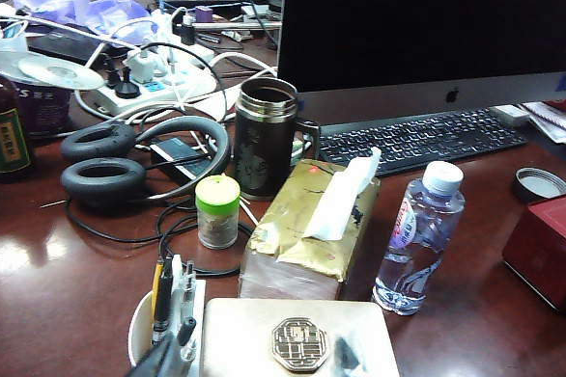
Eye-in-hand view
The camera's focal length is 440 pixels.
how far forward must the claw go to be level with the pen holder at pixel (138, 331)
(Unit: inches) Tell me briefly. Approximately 6.1 inches.
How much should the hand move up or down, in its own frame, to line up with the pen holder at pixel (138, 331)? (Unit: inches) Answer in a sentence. It's 7.4 inches down in the gripper's frame.
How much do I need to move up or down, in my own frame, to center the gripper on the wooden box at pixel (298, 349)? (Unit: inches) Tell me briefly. Looks like 8.1 inches down.
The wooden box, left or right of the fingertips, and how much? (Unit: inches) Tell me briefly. Maybe 0.4 inches to the right.
